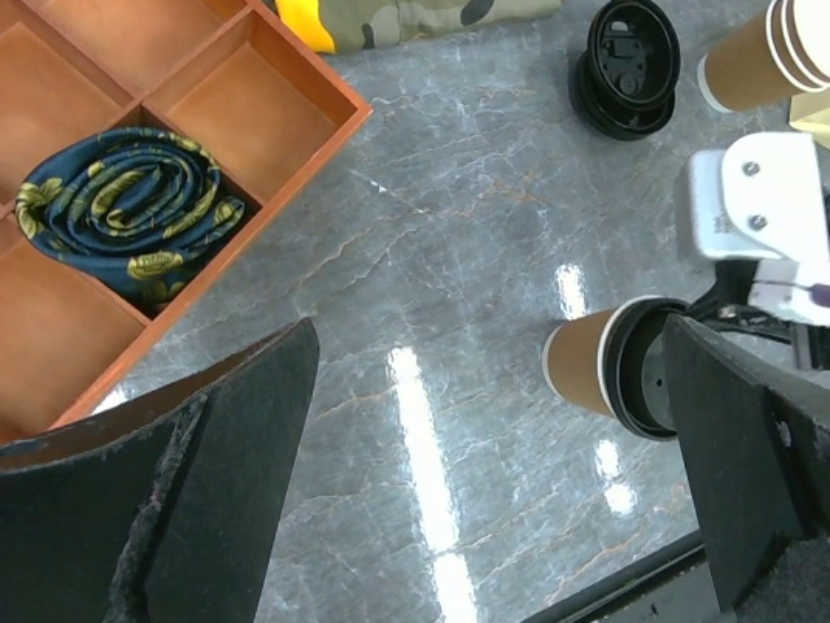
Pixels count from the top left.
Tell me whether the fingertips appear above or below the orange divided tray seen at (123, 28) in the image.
below

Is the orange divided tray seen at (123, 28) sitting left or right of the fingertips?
left

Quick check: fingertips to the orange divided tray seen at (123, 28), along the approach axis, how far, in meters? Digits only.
0.251

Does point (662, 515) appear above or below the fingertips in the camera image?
below

